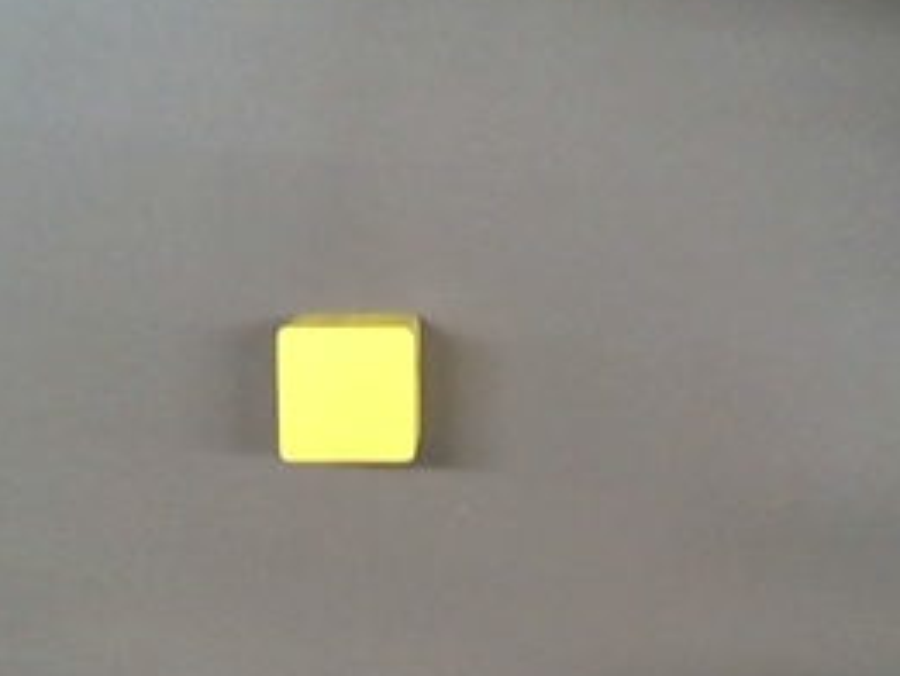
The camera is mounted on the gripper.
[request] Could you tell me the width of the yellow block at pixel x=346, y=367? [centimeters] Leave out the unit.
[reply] 5.1
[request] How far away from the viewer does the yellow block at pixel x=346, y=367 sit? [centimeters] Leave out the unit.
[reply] 48.2
